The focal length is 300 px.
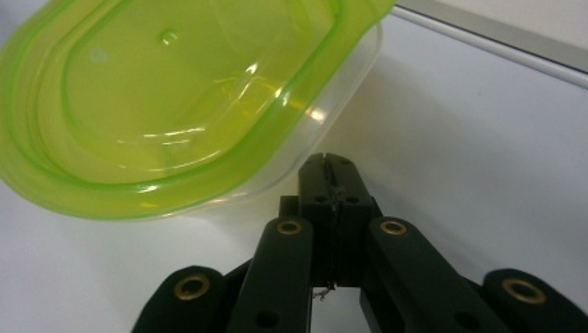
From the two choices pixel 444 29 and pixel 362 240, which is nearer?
pixel 362 240

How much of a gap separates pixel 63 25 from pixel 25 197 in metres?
0.12

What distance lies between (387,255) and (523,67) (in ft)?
0.39

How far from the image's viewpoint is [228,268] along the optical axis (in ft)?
0.34

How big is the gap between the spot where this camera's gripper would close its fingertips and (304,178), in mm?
25

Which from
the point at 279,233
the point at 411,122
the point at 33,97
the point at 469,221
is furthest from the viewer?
the point at 33,97

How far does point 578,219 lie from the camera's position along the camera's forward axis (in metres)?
0.10

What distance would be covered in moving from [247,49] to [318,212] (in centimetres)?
11.2

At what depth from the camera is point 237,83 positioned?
14.0 centimetres

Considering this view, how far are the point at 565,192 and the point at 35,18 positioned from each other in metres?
0.30

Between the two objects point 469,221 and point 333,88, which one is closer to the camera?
point 469,221

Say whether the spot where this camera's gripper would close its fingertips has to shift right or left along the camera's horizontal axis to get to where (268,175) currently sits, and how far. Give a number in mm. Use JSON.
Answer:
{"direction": "left", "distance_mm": 18}

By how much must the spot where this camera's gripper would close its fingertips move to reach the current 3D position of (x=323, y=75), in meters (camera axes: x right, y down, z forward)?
(0.004, -0.045, 0.015)

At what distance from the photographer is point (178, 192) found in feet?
0.36

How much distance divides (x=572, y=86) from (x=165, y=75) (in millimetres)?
184

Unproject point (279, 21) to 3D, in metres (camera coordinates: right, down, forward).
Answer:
(-0.008, -0.078, 0.163)

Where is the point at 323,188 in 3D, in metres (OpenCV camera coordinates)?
(0.008, 0.006, 0.083)

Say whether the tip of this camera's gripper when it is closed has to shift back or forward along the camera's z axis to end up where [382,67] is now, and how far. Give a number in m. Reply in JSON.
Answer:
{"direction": "forward", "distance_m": 0.028}

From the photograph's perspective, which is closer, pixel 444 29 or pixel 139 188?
pixel 139 188

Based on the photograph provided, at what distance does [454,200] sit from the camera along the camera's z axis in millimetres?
109

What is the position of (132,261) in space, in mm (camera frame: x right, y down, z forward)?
(-65, 39, 122)

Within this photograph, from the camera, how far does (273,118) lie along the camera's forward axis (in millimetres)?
117

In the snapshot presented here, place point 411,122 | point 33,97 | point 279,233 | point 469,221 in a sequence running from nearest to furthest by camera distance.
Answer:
point 279,233, point 469,221, point 411,122, point 33,97

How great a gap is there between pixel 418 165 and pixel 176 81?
123 millimetres

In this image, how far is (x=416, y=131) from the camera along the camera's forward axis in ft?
0.40

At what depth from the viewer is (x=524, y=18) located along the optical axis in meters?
0.12

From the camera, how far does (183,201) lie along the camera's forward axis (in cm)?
11.3
